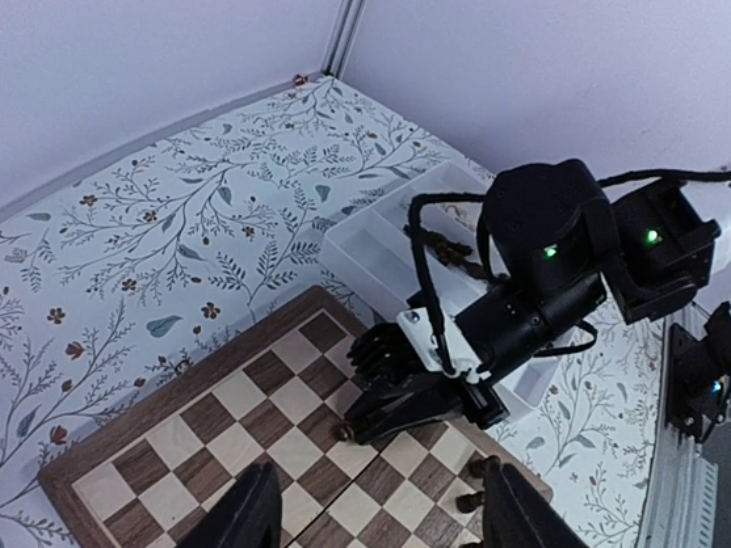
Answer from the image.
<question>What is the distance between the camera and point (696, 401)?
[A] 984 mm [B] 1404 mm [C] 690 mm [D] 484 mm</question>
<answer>D</answer>
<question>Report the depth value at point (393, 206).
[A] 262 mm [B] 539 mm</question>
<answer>B</answer>
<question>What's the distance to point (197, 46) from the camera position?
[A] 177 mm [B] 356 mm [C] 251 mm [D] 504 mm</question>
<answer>D</answer>
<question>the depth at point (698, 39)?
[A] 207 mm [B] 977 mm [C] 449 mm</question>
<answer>C</answer>
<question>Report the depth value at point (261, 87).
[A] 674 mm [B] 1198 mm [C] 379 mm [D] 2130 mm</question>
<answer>A</answer>
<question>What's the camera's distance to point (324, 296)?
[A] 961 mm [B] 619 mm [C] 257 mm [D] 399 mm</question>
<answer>D</answer>
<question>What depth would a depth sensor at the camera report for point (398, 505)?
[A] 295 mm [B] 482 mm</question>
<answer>A</answer>
